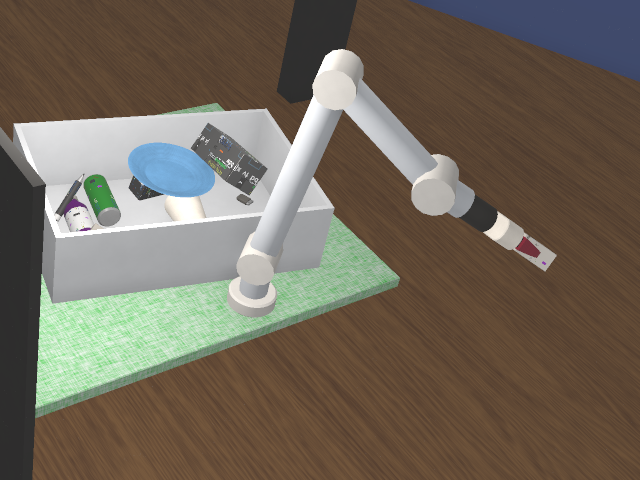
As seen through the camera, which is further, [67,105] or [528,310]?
[67,105]

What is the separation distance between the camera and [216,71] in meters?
4.70

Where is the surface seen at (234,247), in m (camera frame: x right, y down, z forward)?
(-0.181, 0.016, 2.185)

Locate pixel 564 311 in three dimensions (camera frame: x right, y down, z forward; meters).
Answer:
(0.906, 0.265, 3.822)

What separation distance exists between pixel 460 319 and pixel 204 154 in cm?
162.6

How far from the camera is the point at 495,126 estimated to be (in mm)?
4818

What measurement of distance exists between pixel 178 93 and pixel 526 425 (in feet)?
6.98

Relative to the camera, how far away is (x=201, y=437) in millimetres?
3011

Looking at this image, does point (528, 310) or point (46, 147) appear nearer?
point (46, 147)

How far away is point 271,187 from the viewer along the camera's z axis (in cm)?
249.8

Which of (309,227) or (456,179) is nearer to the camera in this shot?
(456,179)

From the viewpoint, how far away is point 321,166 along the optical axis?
4.26m

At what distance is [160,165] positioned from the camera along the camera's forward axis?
2.29 meters

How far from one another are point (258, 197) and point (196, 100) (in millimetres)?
2074

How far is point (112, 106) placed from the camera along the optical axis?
4.30m

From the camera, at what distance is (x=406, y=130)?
1.85 m

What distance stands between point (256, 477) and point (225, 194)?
0.91 meters
